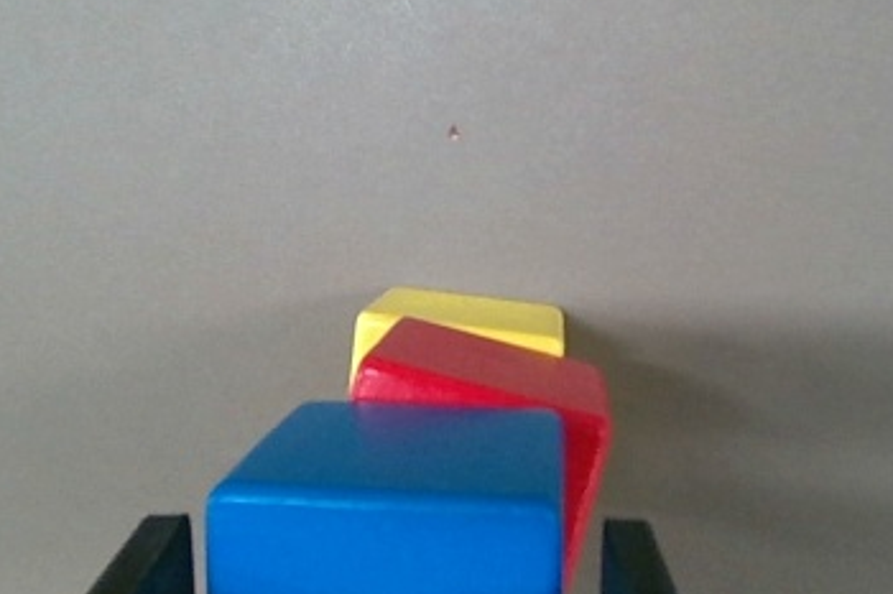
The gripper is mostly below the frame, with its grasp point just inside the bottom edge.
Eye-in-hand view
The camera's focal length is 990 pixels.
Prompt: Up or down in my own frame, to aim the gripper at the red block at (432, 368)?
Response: Shift up.

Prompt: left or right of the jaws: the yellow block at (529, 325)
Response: From what I can see, right.

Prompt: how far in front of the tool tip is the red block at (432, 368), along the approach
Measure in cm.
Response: Around 2.3 cm forward.

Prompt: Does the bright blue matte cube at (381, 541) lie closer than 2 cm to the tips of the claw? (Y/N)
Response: N

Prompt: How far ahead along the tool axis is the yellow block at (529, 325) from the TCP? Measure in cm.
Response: 9.1 cm forward.

